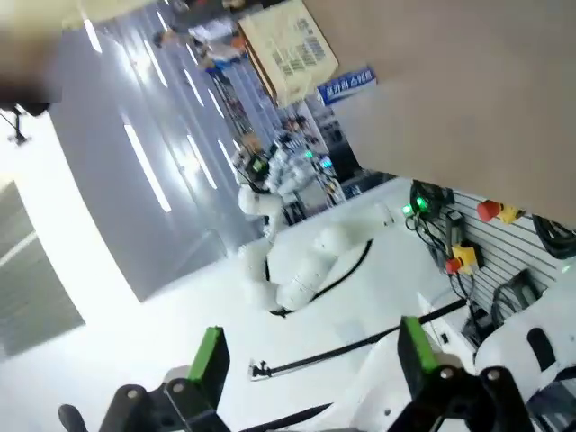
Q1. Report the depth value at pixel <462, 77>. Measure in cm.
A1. 39.7 centimetres

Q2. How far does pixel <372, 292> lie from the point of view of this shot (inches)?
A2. 53.5 inches

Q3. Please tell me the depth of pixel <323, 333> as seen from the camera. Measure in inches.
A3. 55.4 inches

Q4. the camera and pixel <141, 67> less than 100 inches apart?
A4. nope

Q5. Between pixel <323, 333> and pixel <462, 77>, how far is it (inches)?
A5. 48.4 inches

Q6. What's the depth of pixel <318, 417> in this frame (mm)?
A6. 384 millimetres

